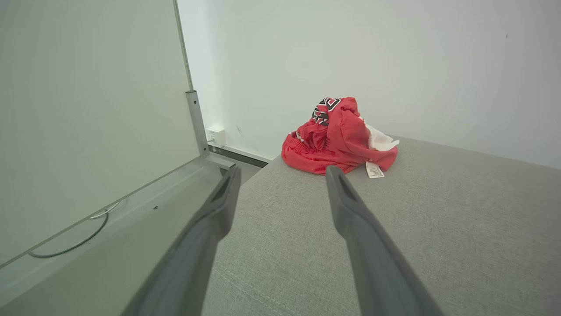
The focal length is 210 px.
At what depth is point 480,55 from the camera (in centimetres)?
50.3

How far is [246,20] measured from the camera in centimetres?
77.2

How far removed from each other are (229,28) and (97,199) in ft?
2.59

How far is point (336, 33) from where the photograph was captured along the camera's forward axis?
0.65 m

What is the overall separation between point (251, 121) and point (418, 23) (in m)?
0.67

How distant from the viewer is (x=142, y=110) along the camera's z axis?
73.6 cm

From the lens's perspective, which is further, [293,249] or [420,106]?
[420,106]

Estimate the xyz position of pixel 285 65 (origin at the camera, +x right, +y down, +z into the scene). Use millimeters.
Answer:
(18, -373, 771)

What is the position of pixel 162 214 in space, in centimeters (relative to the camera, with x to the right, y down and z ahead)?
(-46.0, 18.3, 82.0)

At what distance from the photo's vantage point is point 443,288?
0.700 ft

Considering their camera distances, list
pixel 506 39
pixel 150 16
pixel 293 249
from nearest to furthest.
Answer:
pixel 293 249, pixel 506 39, pixel 150 16

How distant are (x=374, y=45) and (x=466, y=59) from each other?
236 millimetres

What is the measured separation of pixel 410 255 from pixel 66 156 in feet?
2.85

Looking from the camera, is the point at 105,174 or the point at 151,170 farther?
the point at 151,170

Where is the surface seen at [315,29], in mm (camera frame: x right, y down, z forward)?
(111, -445, 671)

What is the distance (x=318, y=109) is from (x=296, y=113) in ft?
1.46

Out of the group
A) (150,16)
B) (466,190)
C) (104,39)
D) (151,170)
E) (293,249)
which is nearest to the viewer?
(293,249)

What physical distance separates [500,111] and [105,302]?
1142 millimetres

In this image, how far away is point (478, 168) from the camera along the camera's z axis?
368 mm

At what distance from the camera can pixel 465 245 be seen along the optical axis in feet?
0.81

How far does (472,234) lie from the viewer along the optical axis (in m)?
0.26

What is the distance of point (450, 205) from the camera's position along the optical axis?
11.67 inches

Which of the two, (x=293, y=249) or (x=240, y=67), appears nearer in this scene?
(x=293, y=249)
